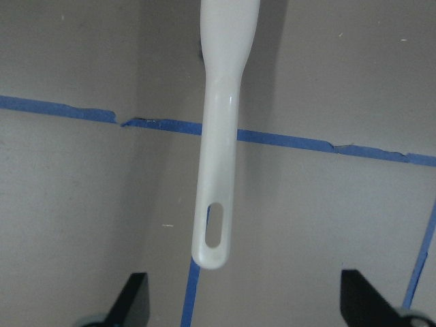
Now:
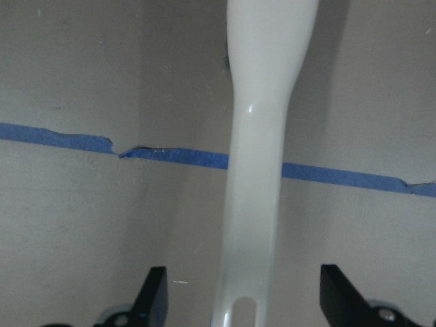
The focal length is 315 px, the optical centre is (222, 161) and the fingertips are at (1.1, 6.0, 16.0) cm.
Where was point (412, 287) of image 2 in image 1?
[343, 227]
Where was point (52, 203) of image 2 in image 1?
[67, 162]
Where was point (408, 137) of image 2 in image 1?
[332, 111]
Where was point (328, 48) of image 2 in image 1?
[271, 46]
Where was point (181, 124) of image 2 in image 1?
[167, 100]
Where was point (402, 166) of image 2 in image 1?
[329, 132]
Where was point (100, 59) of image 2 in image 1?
[107, 52]
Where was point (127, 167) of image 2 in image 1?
[127, 133]
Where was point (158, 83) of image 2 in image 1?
[150, 70]
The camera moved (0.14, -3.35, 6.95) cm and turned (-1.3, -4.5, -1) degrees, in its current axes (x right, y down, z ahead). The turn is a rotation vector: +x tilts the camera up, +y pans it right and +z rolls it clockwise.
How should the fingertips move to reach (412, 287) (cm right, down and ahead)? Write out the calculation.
In image 1: (343, 227)
Lens distortion: small
Corrected for the turn = (343, 227) rotated by (1.3, 4.5, 1) degrees = (371, 224)
Shift in y = 224 - 287 = -63 px
Pixels from centre = 224 - 161 = 63 px
Depth = (focal length * move down - pixels from centre * move ahead) / shift = (315 * (-3.35) - 63 * 6.95) / (-63) = (-1055.25 - 437.85) / (-63) = -1493.1 / (-63) = 23.7 cm
Right of the camera: about 14.4 cm
Down from the camera: about 9.6 cm
Offset = (right, down, depth) - fingertips = (14.4, 9.6, 23.7) - (1.1, 6.0, 16.0) = (13.3, 3.6, 7.7) cm
Between the fingers? no
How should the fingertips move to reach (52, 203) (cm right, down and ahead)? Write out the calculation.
In image 1: (67, 162)
Lens distortion: small
Corrected for the turn = (67, 162) rotated by (1.3, 4.5, 1) degrees = (97, 153)
Shift in y = 153 - 203 = -50 px
Pixels from centre = 153 - 161 = -8 px
Depth = (focal length * move down - pixels from centre * move ahead) / shift = (315 * (-3.35) - (-8) * 6.95) / (-50) = (-1055.25 - (-55.6)) / (-50) = -999.65 / (-50) = 20.0 cm
Right of the camera = (x - centre x) * depth / focal length = (52 - 222) * 20.0 / 315 = -10.8 cm
Down from the camera = (y - centre y) * depth / focal length = (203 - 161) * 20.0 / 315 = 2.7 cm
Offset = (right, down, depth) - fingertips = (-10.8, 2.7, 20.0) - (1.1, 6.0, 16.0) = (-11.9, -3.3, 4.0) cm
Between the fingers? no
